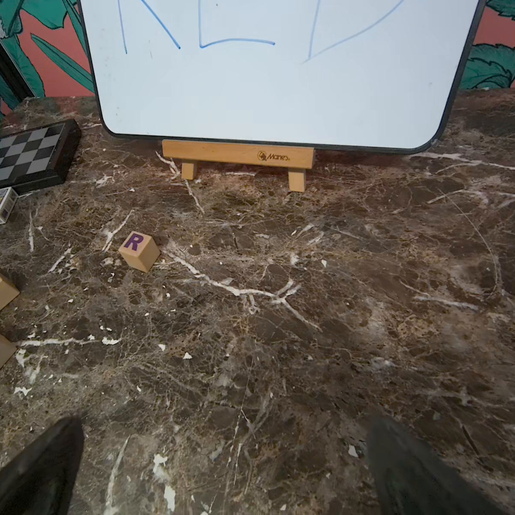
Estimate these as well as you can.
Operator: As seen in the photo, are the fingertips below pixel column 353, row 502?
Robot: No.
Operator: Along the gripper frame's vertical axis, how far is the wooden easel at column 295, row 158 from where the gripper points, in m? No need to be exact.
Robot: For the arm to point straight at the wooden easel at column 295, row 158, its up/down shift in the tool frame is 0.04 metres up.
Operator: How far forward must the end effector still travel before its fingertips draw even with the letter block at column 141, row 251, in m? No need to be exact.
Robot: Still 0.23 metres.
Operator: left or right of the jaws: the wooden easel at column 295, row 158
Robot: That's right.
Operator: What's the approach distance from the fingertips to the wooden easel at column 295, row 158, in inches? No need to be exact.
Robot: 11 inches forward.
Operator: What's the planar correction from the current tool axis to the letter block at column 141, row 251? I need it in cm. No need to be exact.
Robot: To line the gripper up with the letter block at column 141, row 251 in its own frame, it should move 9 centimetres to the left and 4 centimetres down.
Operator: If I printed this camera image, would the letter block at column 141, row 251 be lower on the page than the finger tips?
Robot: No.
